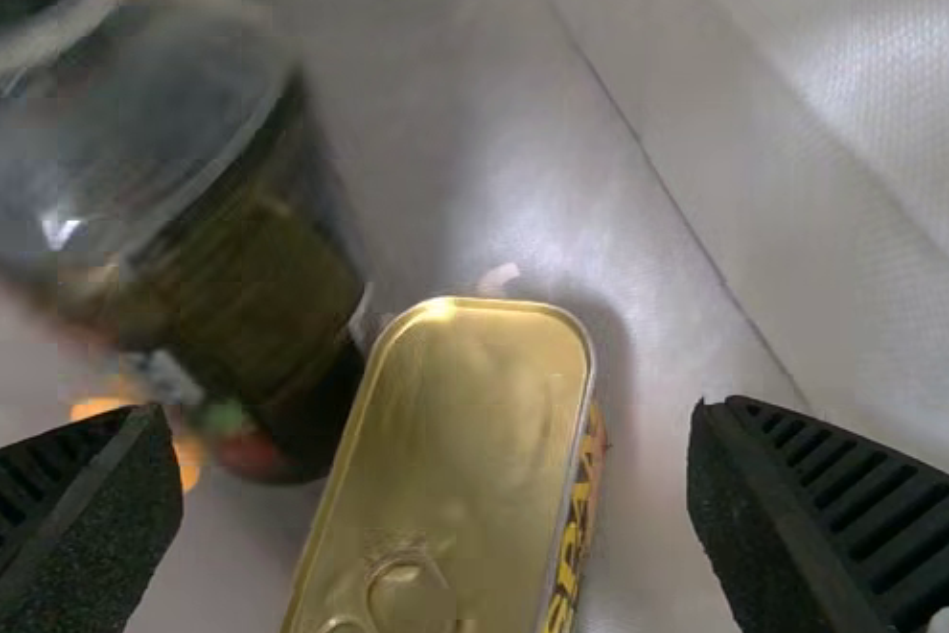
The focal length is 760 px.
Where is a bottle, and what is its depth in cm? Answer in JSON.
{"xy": [96, 119], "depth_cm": 11.6}
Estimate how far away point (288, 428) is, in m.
0.182
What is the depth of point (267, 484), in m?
0.212
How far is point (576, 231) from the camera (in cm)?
24.9
